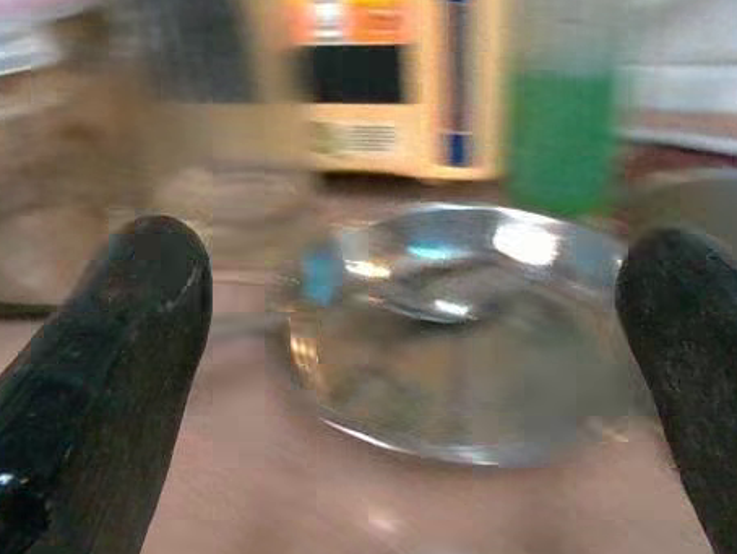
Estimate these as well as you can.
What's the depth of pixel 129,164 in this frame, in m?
0.304

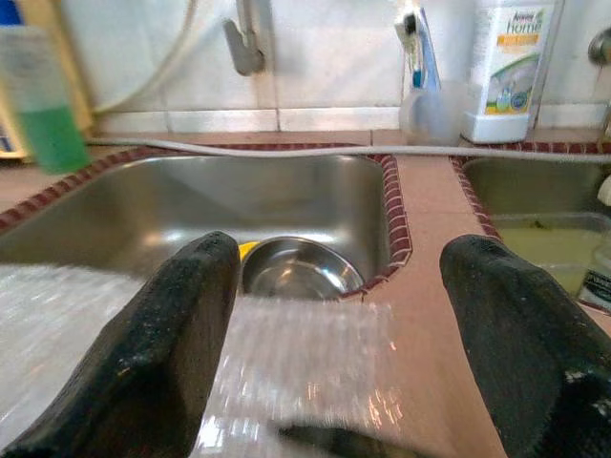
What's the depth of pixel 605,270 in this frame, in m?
0.344

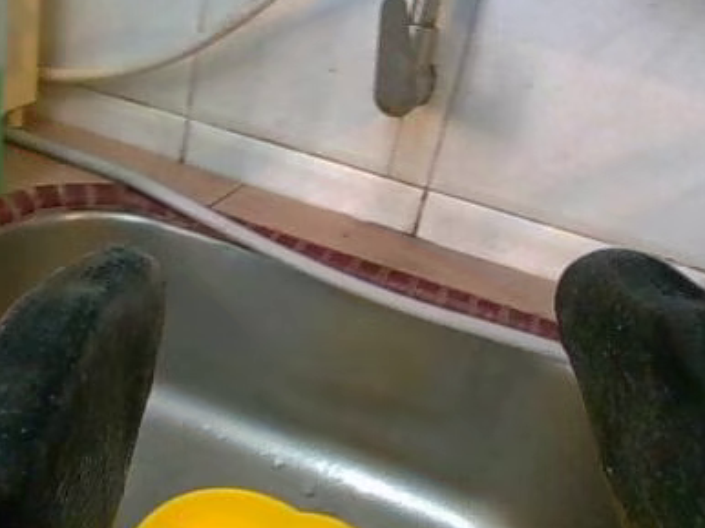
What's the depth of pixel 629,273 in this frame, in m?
0.092

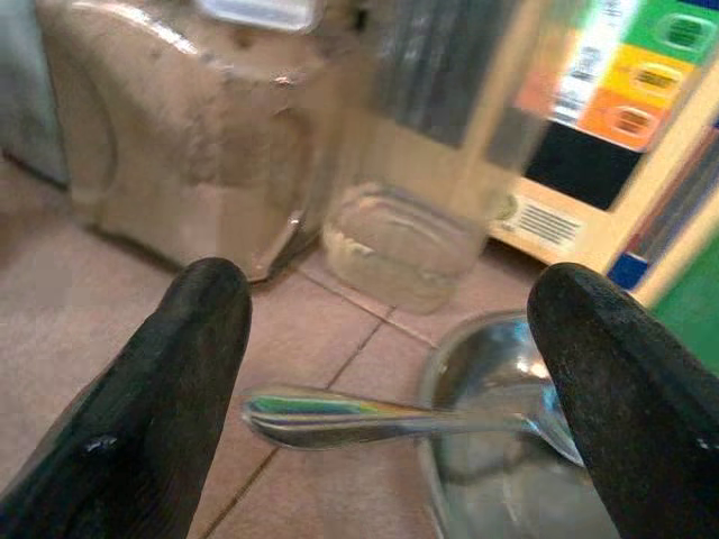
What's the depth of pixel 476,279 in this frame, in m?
0.265

